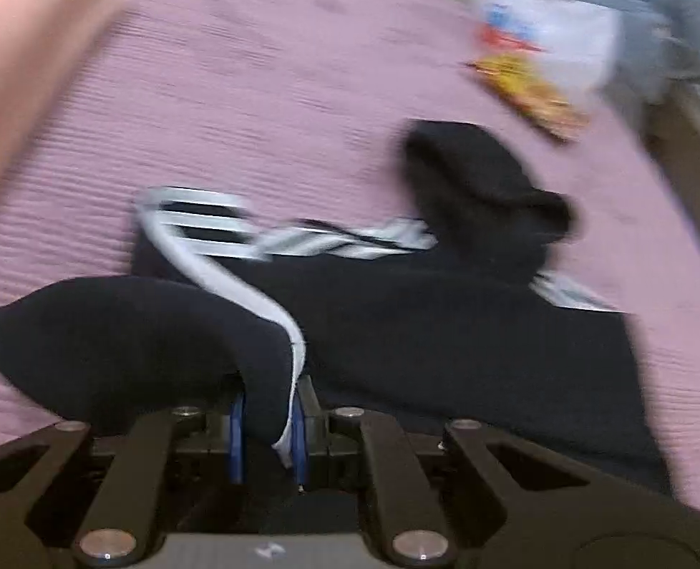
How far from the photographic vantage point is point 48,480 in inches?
2.67

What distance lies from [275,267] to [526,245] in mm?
304

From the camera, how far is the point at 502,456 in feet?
0.299

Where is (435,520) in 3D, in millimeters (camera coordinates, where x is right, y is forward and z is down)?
(13, 69, 32)

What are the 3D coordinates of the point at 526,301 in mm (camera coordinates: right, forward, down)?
(193, 565, 20)

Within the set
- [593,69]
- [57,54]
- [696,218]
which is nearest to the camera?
[57,54]

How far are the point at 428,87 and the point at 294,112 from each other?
325mm

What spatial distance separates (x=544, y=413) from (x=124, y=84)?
56.1cm

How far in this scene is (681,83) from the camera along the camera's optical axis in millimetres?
1590

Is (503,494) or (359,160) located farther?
(359,160)

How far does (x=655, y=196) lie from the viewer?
1.090 meters

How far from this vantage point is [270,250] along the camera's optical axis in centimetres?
46.3

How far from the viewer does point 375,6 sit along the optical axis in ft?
3.362

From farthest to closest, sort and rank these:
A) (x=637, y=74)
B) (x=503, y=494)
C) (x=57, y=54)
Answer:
(x=637, y=74) → (x=57, y=54) → (x=503, y=494)

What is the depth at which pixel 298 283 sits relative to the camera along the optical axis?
44.2 centimetres

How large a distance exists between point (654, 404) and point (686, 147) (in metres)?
2.071

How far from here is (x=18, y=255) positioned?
35.4 centimetres

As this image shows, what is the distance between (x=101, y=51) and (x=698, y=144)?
242.8 cm

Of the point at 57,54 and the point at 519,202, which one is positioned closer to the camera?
the point at 57,54

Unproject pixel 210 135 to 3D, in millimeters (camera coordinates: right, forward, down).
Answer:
(-145, 536, -157)

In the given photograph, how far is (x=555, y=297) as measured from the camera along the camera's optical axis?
0.610 metres

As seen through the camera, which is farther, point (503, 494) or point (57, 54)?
point (57, 54)

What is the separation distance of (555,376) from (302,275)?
0.285m
